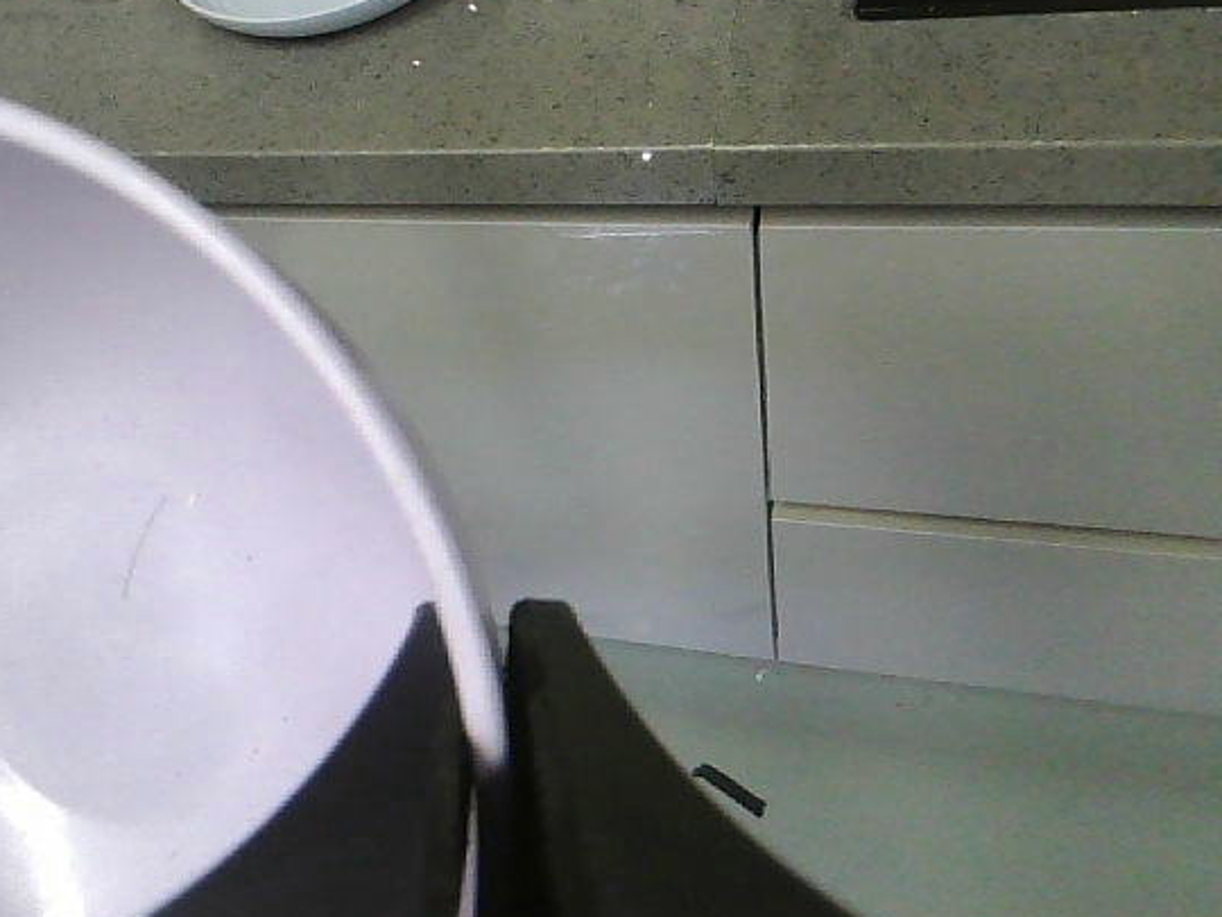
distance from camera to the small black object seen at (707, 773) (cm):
117.2
